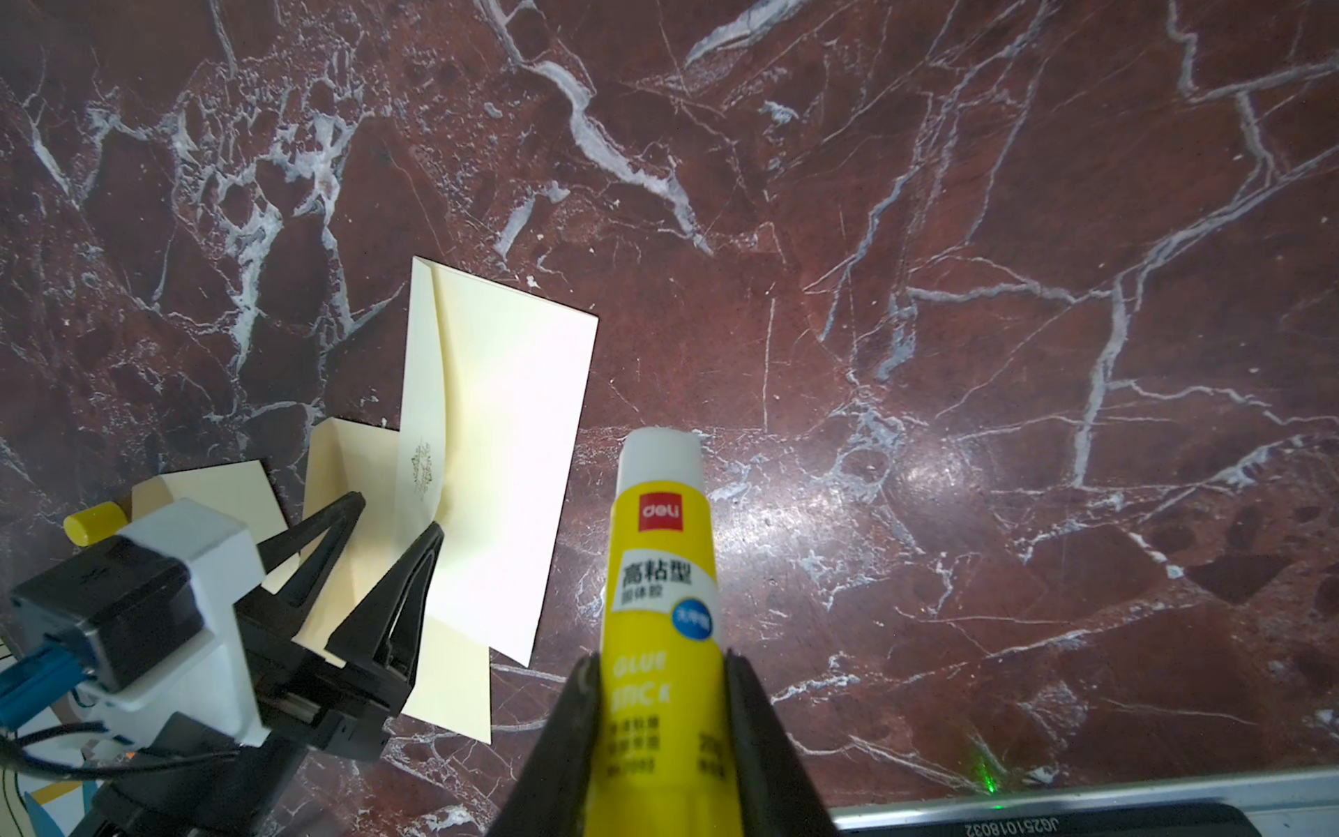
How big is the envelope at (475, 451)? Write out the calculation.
Physical size ≈ 22.0 cm
Edges: (443, 622), (506, 287)
Size in pixels = sqrt((506 - 443)^2 + (622 - 287)^2) = 341 px
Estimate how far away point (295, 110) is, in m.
0.253
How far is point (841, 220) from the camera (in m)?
0.203
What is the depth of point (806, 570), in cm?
25.1
